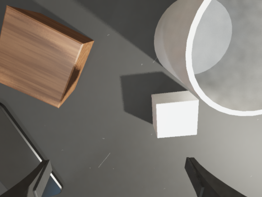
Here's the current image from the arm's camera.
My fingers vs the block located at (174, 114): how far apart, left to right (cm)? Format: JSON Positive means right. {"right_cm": 6.0}
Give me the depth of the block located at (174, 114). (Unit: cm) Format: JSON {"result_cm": 18.9}
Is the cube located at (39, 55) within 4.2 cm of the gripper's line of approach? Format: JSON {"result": false}
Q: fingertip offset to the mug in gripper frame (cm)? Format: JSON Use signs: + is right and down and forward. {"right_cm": 10.3, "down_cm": -7.0, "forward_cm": 8.8}
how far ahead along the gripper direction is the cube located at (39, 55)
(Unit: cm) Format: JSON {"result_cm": 3.8}
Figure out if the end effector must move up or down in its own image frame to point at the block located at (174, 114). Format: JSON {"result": "up"}
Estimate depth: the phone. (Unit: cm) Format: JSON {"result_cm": 24.1}
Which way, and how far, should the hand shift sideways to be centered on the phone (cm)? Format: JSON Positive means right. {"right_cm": -14.5}
